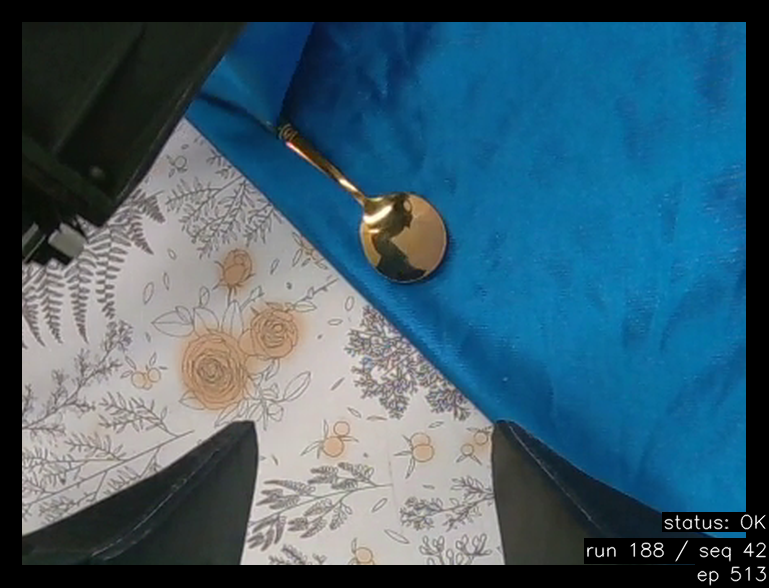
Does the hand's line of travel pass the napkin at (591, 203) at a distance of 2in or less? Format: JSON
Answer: {"result": false}
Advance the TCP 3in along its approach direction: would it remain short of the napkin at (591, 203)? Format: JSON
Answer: {"result": true}
